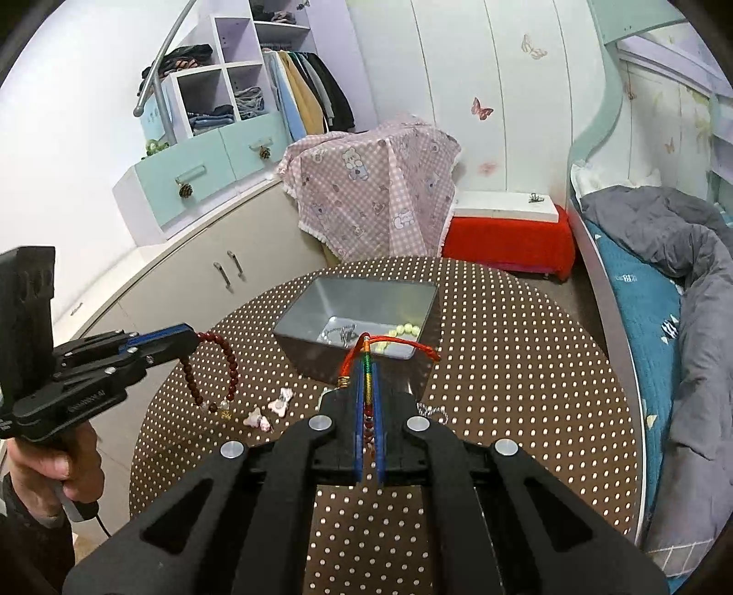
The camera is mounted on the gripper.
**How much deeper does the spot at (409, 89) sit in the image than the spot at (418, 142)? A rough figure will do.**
18 cm.

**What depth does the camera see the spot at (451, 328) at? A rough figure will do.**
30 cm.

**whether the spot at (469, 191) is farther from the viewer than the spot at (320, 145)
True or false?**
True.

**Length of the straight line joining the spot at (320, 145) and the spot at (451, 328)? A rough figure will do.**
106 cm.

